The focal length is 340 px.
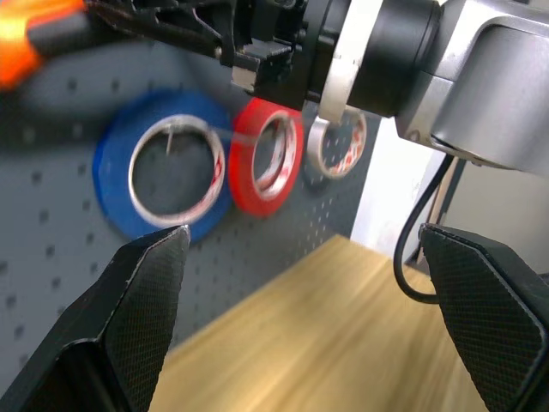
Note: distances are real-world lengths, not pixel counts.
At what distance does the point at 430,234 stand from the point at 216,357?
11.60 inches

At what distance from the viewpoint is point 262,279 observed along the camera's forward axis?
1.410 ft

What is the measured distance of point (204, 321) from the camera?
0.361 m

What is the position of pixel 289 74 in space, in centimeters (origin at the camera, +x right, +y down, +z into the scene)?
(0.6, -5.2, 13.2)

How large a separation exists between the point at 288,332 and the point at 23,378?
13.77 inches

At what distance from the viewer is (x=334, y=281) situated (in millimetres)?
475

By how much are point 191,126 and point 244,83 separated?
11.6cm

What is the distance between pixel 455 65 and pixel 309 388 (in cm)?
30.6

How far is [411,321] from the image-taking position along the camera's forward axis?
16.75 inches

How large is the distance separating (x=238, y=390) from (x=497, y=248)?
0.294 m

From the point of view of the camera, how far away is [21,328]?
0.678 ft

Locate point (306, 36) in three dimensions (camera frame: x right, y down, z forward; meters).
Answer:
(0.012, -0.062, 0.122)

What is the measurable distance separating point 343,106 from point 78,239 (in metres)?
0.180

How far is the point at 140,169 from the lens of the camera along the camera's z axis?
0.223 meters

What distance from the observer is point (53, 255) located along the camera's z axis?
20.4 centimetres

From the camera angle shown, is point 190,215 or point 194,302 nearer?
point 190,215

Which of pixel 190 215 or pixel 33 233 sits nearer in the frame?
pixel 33 233

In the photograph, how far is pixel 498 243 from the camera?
0.259 ft

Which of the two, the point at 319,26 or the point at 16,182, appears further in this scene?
the point at 16,182

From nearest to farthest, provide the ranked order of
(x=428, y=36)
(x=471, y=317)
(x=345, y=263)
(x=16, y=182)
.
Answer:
(x=471, y=317) → (x=428, y=36) → (x=16, y=182) → (x=345, y=263)

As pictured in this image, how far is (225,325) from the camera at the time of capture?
373mm

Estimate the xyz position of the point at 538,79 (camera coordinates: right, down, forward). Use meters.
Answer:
(0.080, -0.038, 0.100)

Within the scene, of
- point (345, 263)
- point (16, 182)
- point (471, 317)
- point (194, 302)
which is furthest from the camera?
point (345, 263)
